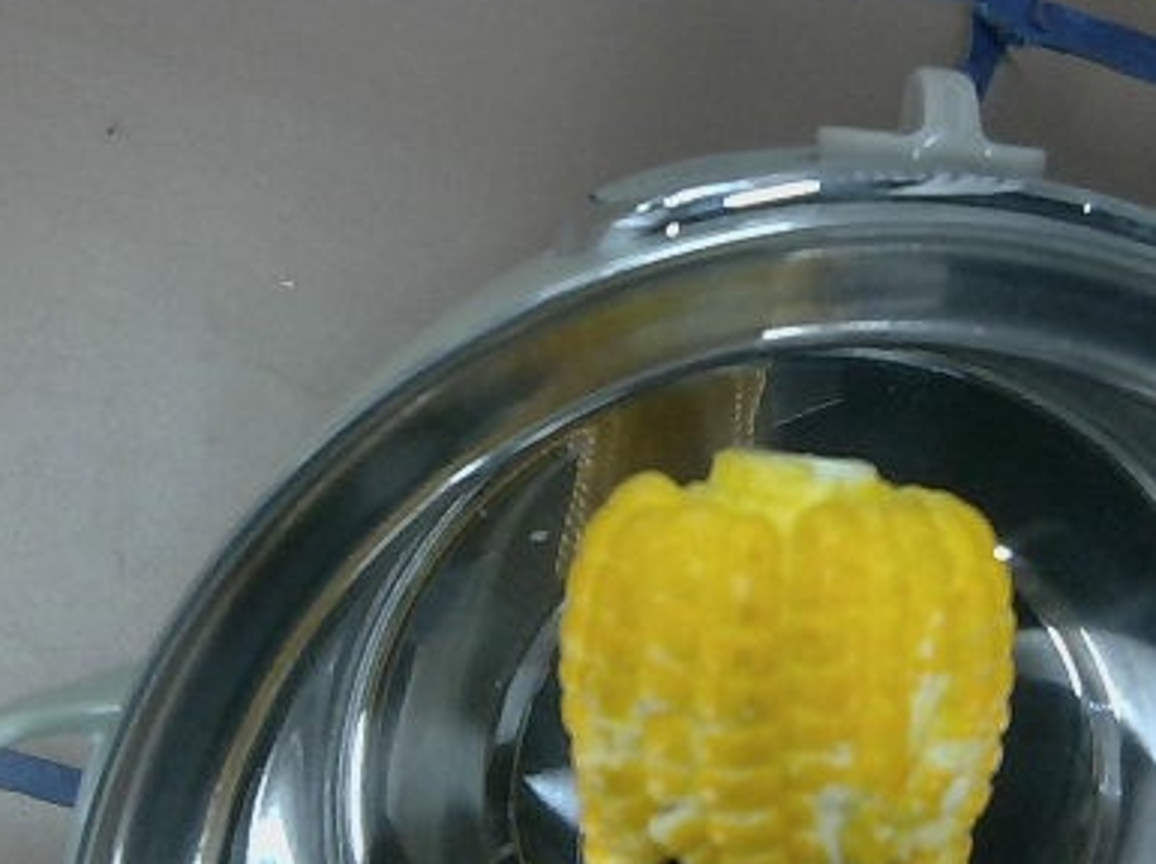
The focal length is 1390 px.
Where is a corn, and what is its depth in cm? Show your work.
Position in the image: (788, 628)
Opposite edges: (581, 802), (983, 802)
Size in the image = 983 - 581 = 402 px
True size ~ 4.3 cm
Distance = focal length * true size / size in the image = 1390 * 4.3 / 402 = 14.9 cm
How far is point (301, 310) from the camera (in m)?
0.321
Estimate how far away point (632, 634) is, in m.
0.138
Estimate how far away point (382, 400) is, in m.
0.187
